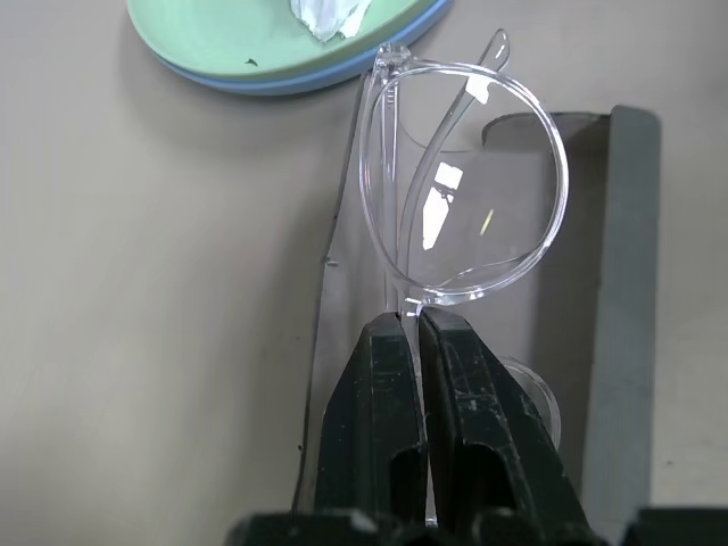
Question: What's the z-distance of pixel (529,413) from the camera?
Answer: 6.5 cm

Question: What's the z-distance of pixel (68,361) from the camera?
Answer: 19.4 cm

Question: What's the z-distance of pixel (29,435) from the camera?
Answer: 18.9 cm

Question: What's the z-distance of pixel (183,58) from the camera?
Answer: 21.8 cm

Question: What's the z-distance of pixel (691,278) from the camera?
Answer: 14.2 cm

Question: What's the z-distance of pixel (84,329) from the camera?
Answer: 19.7 cm

